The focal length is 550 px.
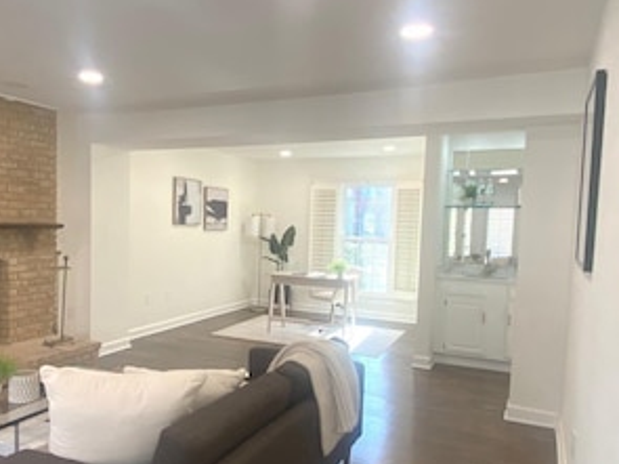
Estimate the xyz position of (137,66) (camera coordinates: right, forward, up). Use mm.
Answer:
(-1153, 3606, 1082)

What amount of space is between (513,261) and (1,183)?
16.6 ft

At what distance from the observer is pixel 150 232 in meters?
6.58

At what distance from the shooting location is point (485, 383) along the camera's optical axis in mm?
5155

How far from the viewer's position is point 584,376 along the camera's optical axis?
2.40 m

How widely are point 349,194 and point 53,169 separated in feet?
15.4

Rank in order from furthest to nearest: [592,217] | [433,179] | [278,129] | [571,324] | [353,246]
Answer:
[353,246], [433,179], [278,129], [571,324], [592,217]

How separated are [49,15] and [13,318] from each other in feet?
10.2

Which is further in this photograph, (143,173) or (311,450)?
(143,173)

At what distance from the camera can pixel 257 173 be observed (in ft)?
29.2

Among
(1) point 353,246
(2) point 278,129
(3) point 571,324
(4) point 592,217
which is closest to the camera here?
(4) point 592,217

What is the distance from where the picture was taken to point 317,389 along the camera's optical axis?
2.52 meters

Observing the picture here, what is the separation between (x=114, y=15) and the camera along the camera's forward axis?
2.72 m

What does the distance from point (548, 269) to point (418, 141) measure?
330 centimetres

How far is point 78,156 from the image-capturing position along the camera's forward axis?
523 centimetres

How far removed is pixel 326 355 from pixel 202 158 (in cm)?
522

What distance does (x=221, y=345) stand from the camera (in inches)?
239

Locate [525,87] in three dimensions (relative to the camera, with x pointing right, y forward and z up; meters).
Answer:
(1.35, 3.78, 0.91)

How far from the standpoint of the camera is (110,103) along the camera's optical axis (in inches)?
192

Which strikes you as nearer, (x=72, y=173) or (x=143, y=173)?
(x=72, y=173)

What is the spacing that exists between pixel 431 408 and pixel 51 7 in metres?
3.72

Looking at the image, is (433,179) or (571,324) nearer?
(571,324)

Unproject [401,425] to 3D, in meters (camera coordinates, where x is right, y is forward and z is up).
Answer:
(0.63, 3.97, -1.38)
